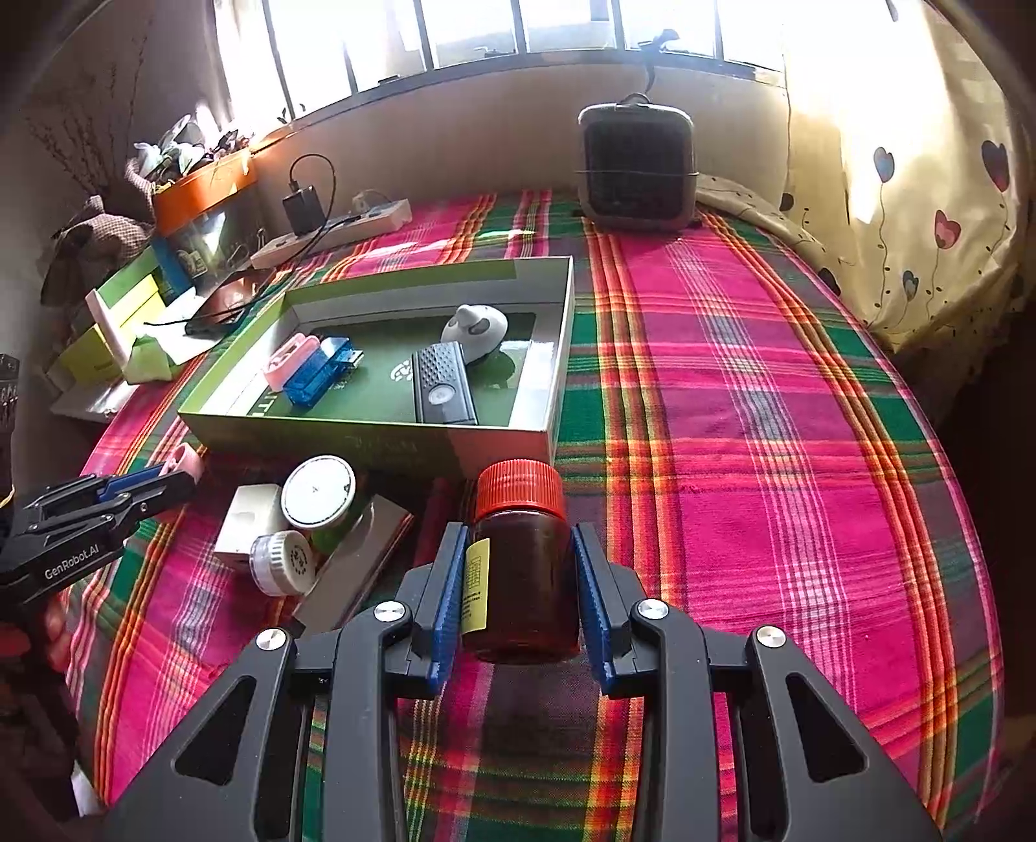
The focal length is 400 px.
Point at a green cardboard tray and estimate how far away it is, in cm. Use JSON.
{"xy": [390, 314], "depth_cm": 28.4}
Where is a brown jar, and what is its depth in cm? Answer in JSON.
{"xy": [519, 615], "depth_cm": 8.9}
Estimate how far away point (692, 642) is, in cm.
6.6
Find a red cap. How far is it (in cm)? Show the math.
Pixel: (516, 484)
Opposite edges: (476, 489), (562, 489)
Size in pixels = 562 - 476 = 86 px
Real size ≈ 2.6 cm
Depth = focal length * real size / size in pixels = 400 * 2.6 / 86 = 12.1 cm
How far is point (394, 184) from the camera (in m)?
0.536
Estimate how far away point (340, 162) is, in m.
0.512
